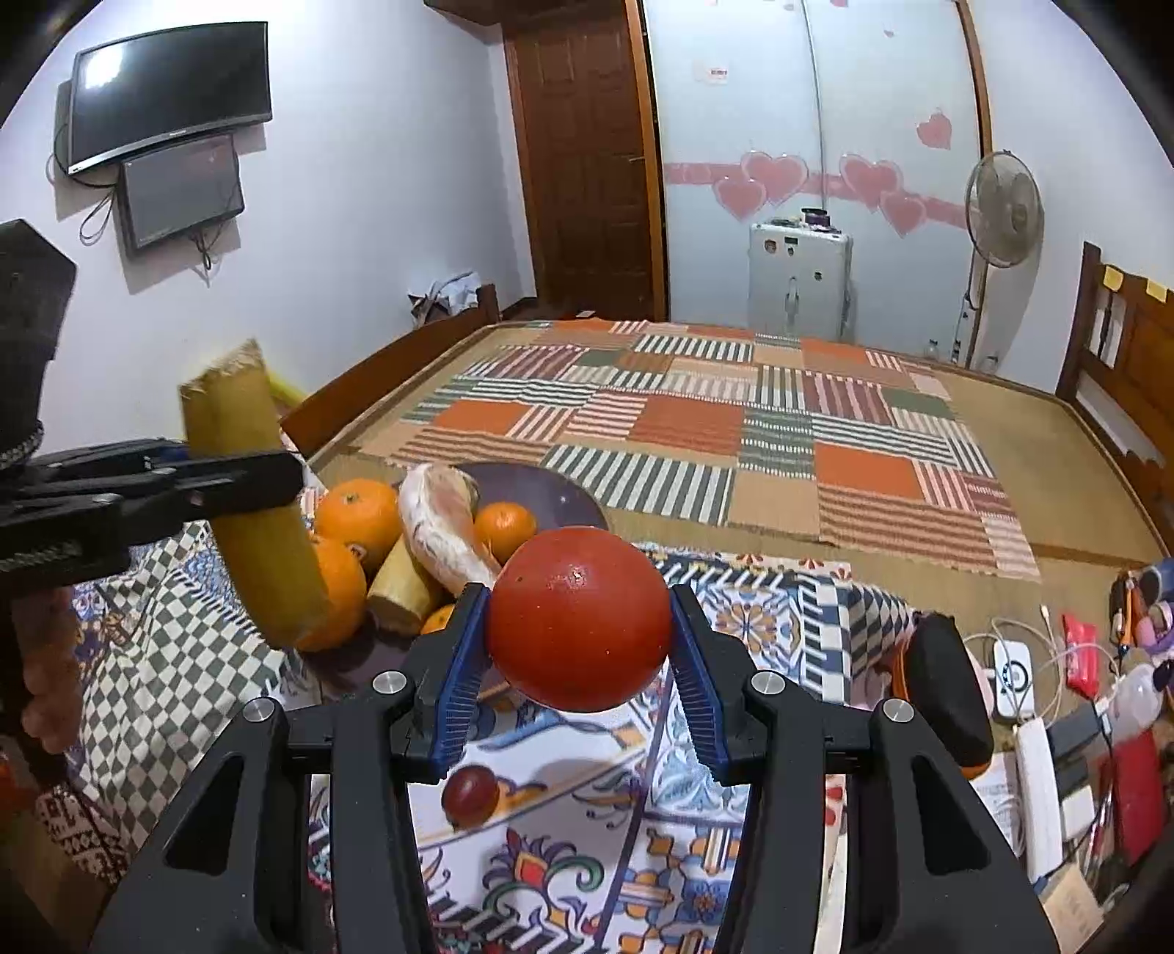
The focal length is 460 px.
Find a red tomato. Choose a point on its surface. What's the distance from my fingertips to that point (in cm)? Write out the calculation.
Where the fingertips would meet: pixel (577, 612), depth ≈ 12.9 cm
Red tomato: pixel (580, 617), depth ≈ 9.7 cm
Ahead = object depth - fingertip depth = 9.7 - 12.9 = -3.2 cm
Right of the fingertips ≈ 0.0 cm
Down from the fingertips ≈ -0.8 cm
Total distance = √(ahead² + right² + down²) = √((-3.2)² + 0.0² + (-0.8)²) = 3.3 cm
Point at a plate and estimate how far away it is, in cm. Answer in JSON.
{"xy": [544, 485], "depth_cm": 30.0}
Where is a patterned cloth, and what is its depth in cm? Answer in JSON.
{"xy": [558, 867], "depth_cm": 13.0}
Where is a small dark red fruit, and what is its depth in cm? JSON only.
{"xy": [470, 793], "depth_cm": 14.7}
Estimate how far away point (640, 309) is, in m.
2.549
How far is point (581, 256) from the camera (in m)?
2.491
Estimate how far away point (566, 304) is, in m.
2.728
